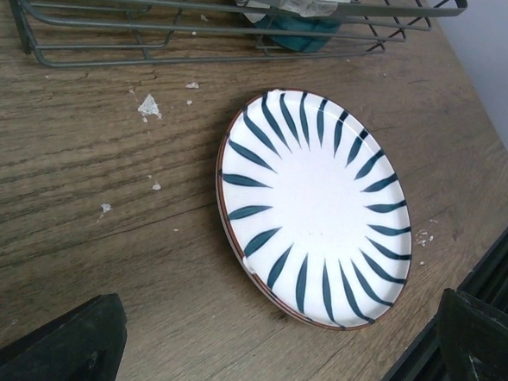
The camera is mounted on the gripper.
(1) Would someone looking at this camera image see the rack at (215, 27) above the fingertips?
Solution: Yes
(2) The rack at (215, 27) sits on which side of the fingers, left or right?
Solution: Left
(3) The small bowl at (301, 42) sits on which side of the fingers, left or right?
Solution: Right
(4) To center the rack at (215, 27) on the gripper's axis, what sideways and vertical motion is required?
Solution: Left: 5.6 centimeters, up: 7.7 centimeters
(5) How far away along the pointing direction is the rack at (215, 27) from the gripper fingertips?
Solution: 25.5 centimeters
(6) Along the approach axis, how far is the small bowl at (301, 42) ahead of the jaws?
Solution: 27.0 centimeters
